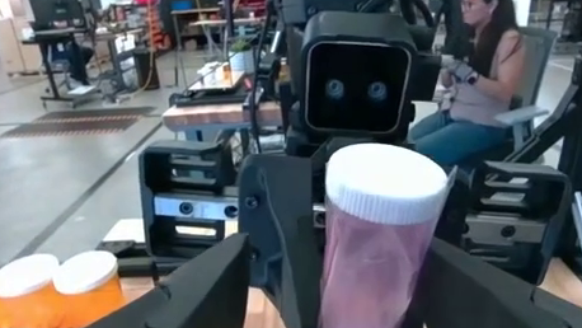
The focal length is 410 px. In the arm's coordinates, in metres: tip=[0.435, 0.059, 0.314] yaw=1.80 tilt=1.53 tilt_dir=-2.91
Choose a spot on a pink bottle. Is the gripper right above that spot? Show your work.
Pink bottle: pixel (388, 184)
Where the gripper would land: (339, 254)
Error right in the image ≈ 0.009 m
Error up in the image ≈ -0.018 m (measured in the arm's xy plane; from this camera angle, the point appears above the landing spot)
Image right, in the arm's axes = (cos(yaw), sin(yaw)) = (cos(1.80), sin(1.80)) = (-0.227, 0.974)
Image up, in the arm's axes = (-sin(yaw), cos(yaw)) = (-0.974, -0.227)
Move = error right × image right + error up × image up = 0.009 × (-0.227, 0.974) + (-0.018) × (-0.974, -0.227) = (0.015, 0.013) m
Goal = tip + move = (0.435, 0.059) + (0.015, 0.013) = (0.450, 0.072) m
Distance to move = √(0.015² + 0.013²) = 0.01985 m
Lined up (within 0.02 m)? 0.01985 < 0.02, so yes
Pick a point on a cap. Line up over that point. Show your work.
Cap: pixel (23, 276)
Where the gripper would land: (339, 254)
Error right in the image ≈ -0.231 m
Error up in the image ≈ 0.166 m (measured in the arm's xy plane; from this camera angle, the point appears below the landing spot)
Image right, in the arm's axes = (cos(yaw), sin(yaw)) = (cos(1.80), sin(1.80)) = (-0.227, 0.974)
Image up, in the arm's axes = (-sin(yaw), cos(yaw)) = (-0.974, -0.227)
Move = error right × image right + error up × image up = -0.231 × (-0.227, 0.974) + 0.166 × (-0.974, -0.227) = (-0.109, -0.263) m
Goal = tip + move = (0.435, 0.059) + (-0.109, -0.263) = (0.326, -0.204) m
Distance to move = √((-0.109)² + (-0.263)²) = 0.285 m
Lined up to begin with (within 0.02 m)? 0.285 ≥ 0.02, so no
